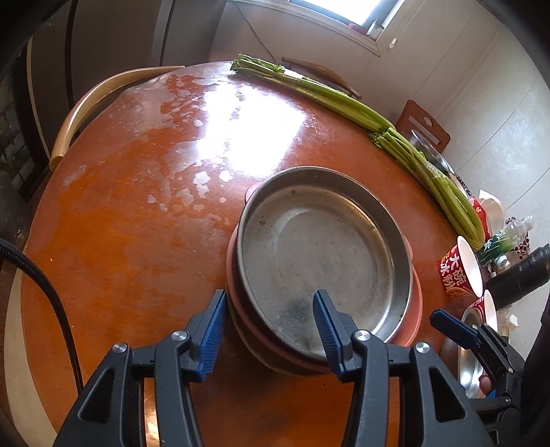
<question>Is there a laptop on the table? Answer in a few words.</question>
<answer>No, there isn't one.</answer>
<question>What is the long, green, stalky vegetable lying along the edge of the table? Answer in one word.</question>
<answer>Celery</answer>
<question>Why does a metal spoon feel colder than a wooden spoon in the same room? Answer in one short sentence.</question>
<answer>Metal conducts heat away from your hand faster than wood does.</answer>
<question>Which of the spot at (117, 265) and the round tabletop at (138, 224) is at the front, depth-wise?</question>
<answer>The spot at (117, 265).</answer>
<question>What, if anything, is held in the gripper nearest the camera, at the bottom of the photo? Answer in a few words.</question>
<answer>Nothing, it's empty.</answer>
